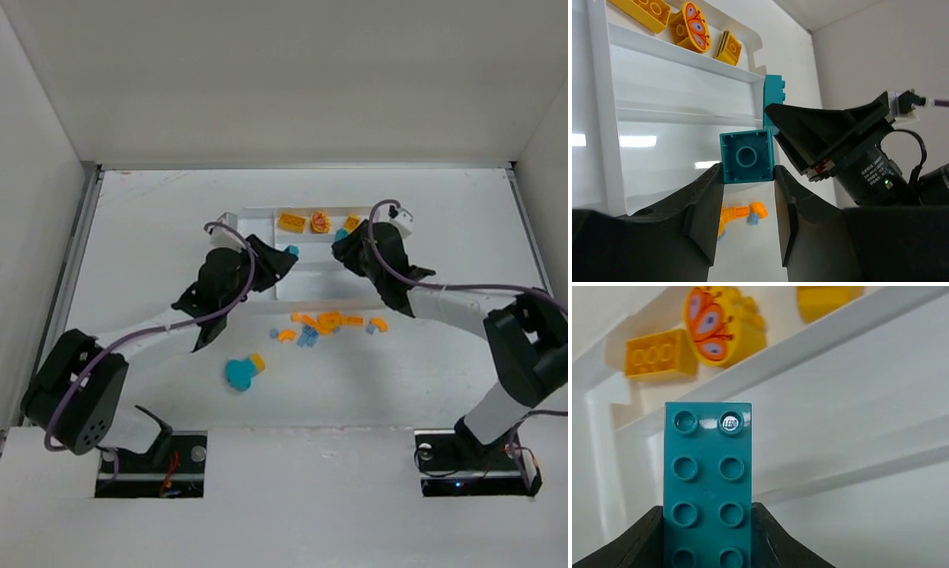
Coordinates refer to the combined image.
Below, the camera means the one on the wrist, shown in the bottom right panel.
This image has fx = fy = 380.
In this picture, how far from the camera is the long teal brick at (x=707, y=489)? I need it in mm. Tell me briefly.
129 mm or so.
Checking: how far is the spot at pixel (x=726, y=317) from my camera right now? I need it in mm. Tell me briefly.
240 mm.
Let me know the depth of the spot at pixel (x=684, y=359). I need it in mm. Answer in a sentence.
It's 277 mm away.
Need depth of the spot at pixel (x=753, y=382) from the camera. I need it in mm. Tell me briefly.
Looks like 258 mm.
Camera distance of the spot at pixel (x=678, y=315)? I need it in mm. Tell me briefly.
295 mm or so.
What is the depth value of the spot at pixel (x=637, y=347)? I need it in mm. Tell me briefly.
Approximately 306 mm.
Would you say the spot at pixel (x=730, y=565) sits under 80 mm away from the camera? Write 1 for yes and 0 for no.
0
